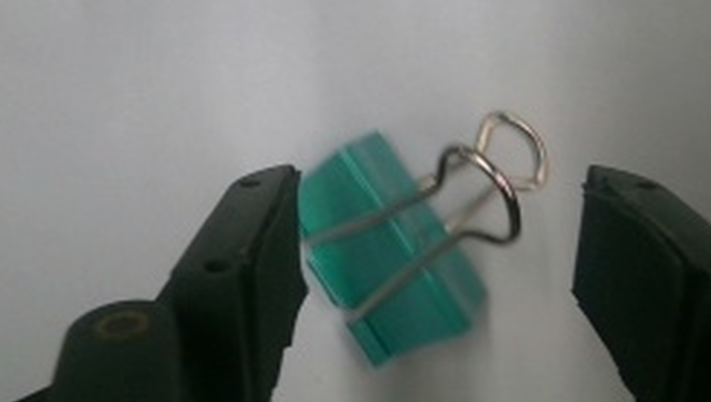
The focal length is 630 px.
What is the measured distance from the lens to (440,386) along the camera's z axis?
13.8cm

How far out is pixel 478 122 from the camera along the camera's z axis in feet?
0.446

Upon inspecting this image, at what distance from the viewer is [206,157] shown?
140 mm

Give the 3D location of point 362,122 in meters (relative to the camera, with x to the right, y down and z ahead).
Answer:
(0.002, -0.017, 0.138)

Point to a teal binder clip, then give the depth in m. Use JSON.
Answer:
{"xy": [400, 273], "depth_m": 0.124}

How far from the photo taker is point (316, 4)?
0.450 ft

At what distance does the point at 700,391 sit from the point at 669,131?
7.6 cm

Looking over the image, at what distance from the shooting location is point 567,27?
0.439ft

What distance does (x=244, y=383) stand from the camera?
0.075m

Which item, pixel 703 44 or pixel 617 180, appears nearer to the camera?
pixel 617 180

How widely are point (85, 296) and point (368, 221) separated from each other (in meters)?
0.068

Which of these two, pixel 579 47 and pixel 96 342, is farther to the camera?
pixel 579 47

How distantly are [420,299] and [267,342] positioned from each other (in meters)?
0.047

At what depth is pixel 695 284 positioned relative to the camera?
0.232 ft

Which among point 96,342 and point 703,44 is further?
point 703,44

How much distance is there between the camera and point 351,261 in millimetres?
129

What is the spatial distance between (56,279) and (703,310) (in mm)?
129

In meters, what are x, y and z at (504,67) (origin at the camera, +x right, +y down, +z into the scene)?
(0.033, -0.029, 0.135)
